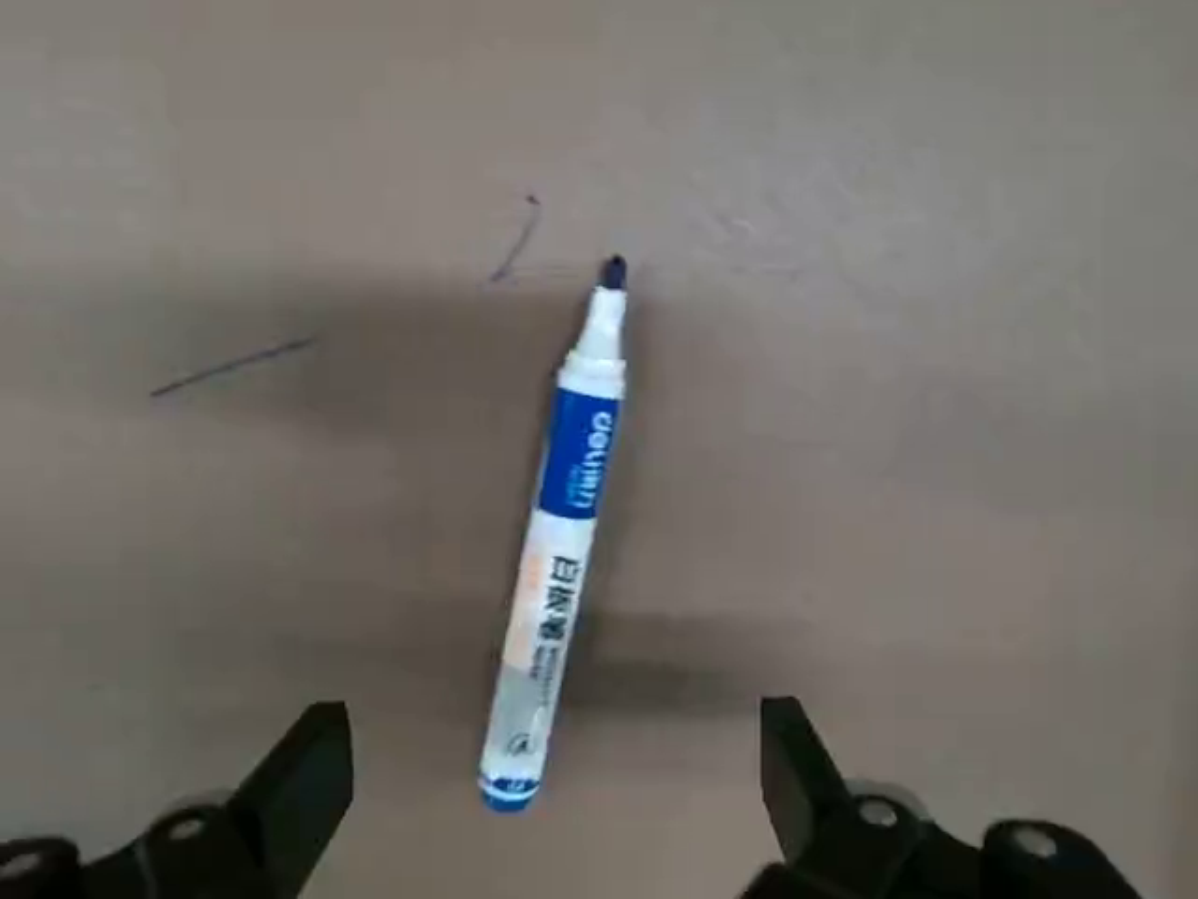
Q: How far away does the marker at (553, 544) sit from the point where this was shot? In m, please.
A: 0.165 m.
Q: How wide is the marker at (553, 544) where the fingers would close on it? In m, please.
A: 0.015 m.
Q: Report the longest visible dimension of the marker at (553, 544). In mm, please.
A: 136 mm.
